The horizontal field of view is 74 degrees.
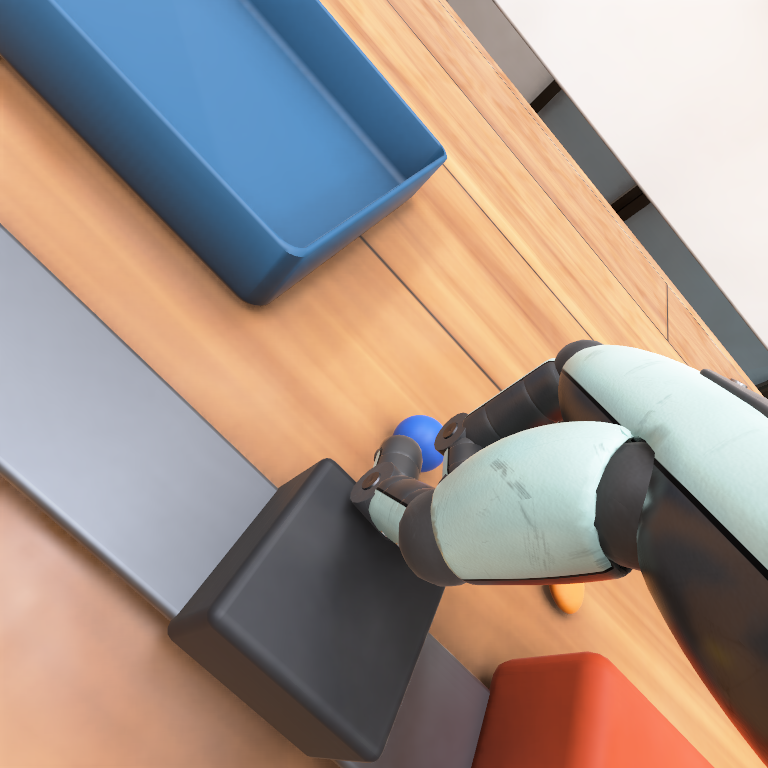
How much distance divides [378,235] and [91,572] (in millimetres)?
197

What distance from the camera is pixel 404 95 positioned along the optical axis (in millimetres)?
364

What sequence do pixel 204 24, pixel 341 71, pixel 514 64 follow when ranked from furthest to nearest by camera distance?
pixel 514 64 → pixel 341 71 → pixel 204 24

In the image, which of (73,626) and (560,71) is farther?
(560,71)

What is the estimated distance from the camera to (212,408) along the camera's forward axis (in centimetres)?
15.8

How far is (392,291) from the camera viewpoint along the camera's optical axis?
246 mm

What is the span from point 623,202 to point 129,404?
97.94 inches

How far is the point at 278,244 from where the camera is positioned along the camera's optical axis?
16.0cm

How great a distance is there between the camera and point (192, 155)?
155 millimetres

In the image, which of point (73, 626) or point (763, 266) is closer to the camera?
point (73, 626)

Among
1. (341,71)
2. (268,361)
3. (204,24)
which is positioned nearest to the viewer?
(268,361)

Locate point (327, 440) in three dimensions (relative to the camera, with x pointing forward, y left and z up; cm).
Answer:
(18.0, 2.0, -2.0)

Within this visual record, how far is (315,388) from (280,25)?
0.22m

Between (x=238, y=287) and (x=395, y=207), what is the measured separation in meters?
0.12

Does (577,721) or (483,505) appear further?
(577,721)

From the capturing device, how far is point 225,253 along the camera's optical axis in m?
0.17

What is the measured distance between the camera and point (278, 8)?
271 millimetres

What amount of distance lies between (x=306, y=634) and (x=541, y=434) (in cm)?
6.7

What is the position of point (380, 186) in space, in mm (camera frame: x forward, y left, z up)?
(278, 2, 109)

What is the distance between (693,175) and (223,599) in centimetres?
78.7

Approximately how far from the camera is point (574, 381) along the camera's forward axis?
99 mm

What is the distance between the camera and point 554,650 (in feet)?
0.67

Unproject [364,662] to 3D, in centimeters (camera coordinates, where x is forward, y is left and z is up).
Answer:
(11.3, 0.4, -6.3)
